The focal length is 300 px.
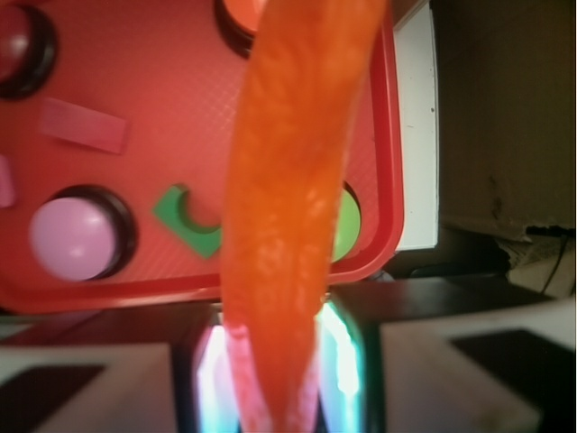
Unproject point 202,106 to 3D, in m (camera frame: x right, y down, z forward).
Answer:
(-0.059, -0.093, 0.241)

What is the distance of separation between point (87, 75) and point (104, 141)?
0.058 m

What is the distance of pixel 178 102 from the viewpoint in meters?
0.240

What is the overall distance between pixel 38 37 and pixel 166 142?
0.130 meters

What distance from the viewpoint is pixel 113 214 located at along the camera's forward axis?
235 mm

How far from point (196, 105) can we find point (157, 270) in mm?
145

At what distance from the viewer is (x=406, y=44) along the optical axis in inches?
9.66

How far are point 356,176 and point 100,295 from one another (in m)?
0.247

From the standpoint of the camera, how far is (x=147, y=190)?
249 millimetres

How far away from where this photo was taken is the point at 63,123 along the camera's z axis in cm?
22.7

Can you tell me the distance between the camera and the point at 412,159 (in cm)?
26.2

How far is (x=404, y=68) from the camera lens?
24.9 centimetres

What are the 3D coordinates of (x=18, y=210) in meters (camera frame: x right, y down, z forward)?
(-0.227, -0.009, 0.247)

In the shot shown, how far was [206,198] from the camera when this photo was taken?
0.824ft

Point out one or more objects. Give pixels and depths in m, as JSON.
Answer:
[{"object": "tray", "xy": [389, 180], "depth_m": 0.244}]
